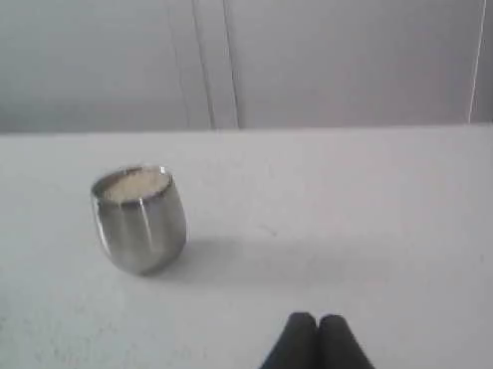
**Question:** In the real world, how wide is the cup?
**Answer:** 7.3 cm

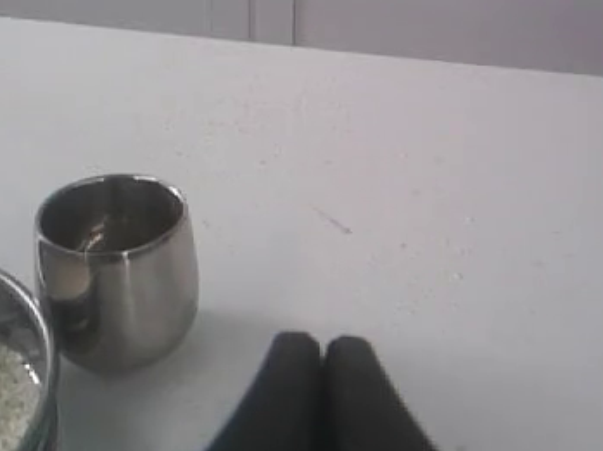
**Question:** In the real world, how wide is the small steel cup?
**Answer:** 7.8 cm

